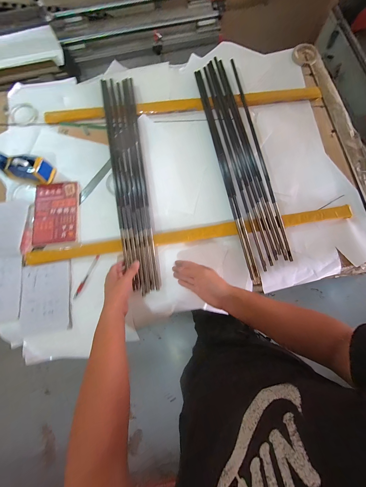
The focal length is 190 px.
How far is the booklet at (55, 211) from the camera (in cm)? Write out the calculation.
Edges: (57, 183), (54, 244)
Real span across the view ~ 19.2 cm
Span in the image = sqrt((57 - 54)**2 + (244 - 183)**2) = 61 px
Distance = focal length * real span / span in the image = 190 * 19.2 / 61 = 59.8 cm
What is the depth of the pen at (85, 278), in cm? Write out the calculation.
Edges: (99, 255), (74, 299)
Real span across the view ~ 14.9 cm
Span in the image = sqrt((99 - 74)**2 + (299 - 255)**2) = 51 px
Distance = focal length * real span / span in the image = 190 * 14.9 / 51 = 55.5 cm
